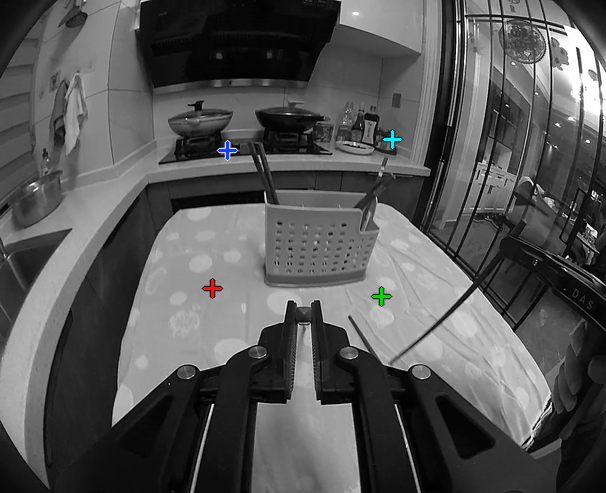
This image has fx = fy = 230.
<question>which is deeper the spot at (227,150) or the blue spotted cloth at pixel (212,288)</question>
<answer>It would be the spot at (227,150).</answer>
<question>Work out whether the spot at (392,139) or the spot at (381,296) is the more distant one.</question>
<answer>It would be the spot at (392,139).</answer>
